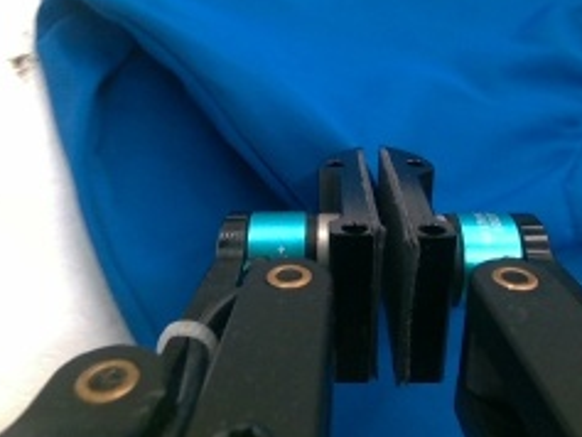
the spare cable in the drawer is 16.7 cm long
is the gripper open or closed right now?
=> it's nearly closed, with just a narrow gap between the jaws.
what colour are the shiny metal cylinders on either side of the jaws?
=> they're teal.
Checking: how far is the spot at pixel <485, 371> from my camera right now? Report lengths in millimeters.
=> 72
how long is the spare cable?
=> 16.7 cm
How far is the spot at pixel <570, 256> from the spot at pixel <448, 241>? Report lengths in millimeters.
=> 84
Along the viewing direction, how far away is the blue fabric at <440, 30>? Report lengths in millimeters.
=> 170
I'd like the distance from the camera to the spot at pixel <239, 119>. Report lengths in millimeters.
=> 124
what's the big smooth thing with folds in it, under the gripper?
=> it's a piece of cloth.
